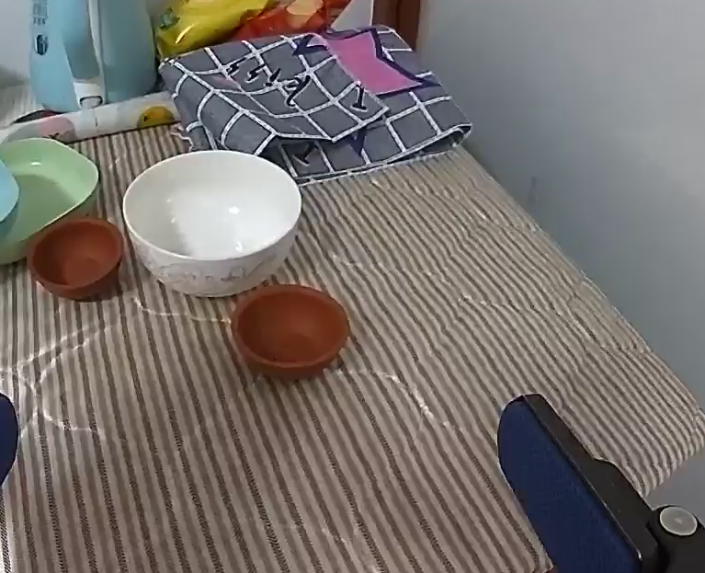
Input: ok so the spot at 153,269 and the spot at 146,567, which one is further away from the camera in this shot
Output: the spot at 153,269
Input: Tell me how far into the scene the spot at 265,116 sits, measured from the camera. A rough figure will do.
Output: 468 mm
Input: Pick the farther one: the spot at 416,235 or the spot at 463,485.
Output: the spot at 416,235
